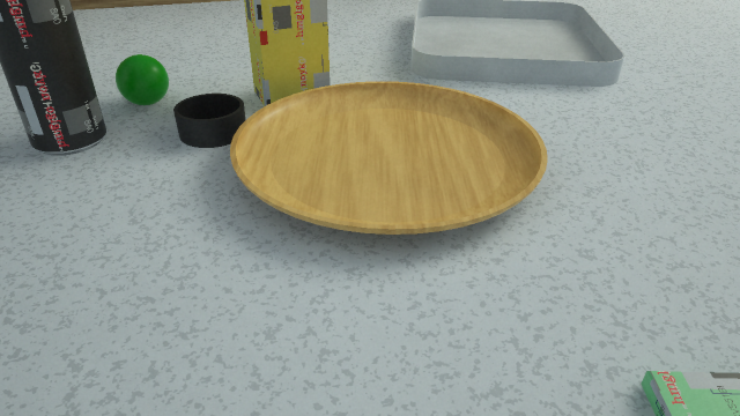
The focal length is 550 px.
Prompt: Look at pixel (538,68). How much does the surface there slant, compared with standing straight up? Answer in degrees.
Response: 0

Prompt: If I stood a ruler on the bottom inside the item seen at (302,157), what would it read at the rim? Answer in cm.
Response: 1.4

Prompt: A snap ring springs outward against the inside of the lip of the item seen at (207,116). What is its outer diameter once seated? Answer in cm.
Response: 4.7

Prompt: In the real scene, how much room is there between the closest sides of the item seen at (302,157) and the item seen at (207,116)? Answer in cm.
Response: 0.8

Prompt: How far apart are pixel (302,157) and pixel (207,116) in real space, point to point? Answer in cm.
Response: 11.1

